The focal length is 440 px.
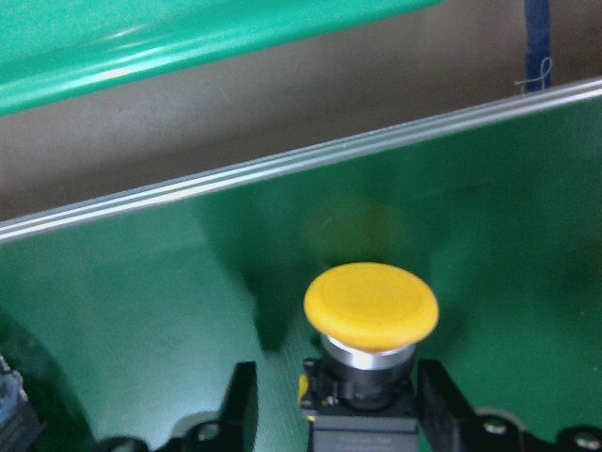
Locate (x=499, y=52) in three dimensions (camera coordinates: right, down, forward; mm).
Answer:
(83, -73, 184)

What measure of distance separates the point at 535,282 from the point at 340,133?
100 millimetres

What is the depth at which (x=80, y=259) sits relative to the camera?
0.14 meters

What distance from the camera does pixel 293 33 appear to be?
0.517ft

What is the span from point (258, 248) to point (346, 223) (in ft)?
0.10

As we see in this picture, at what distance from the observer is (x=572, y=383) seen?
160 mm

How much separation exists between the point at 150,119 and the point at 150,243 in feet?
0.25

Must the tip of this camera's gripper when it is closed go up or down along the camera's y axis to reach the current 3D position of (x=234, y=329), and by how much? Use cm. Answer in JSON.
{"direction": "up", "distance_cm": 2.1}

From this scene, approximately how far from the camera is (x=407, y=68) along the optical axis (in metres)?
0.19

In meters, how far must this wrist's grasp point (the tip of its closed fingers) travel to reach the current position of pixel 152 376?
0.07

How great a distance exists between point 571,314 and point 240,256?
11.5cm

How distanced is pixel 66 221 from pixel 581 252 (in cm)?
16.7

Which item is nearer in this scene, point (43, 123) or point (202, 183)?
point (202, 183)

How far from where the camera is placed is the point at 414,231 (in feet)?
0.46

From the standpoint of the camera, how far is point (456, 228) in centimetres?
14.0

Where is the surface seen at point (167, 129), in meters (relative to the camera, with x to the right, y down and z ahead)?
(-0.061, -0.043, 0.197)

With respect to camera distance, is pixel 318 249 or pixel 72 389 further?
pixel 72 389

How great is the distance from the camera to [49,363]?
16.0 centimetres

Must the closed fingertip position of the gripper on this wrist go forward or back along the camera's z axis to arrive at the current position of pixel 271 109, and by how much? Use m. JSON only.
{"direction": "forward", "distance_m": 0.033}

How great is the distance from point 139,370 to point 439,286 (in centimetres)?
11.2

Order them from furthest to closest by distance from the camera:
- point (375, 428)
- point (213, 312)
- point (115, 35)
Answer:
point (115, 35)
point (213, 312)
point (375, 428)

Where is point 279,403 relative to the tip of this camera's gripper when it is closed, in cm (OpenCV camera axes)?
(-2.1, 1.0, 0.6)

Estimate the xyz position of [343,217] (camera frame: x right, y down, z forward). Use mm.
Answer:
(13, -3, 139)

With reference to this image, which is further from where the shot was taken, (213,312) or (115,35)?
(115,35)

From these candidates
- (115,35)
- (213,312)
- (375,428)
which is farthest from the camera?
(115,35)

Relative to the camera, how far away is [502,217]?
138 millimetres

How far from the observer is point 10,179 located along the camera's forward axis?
0.21 meters
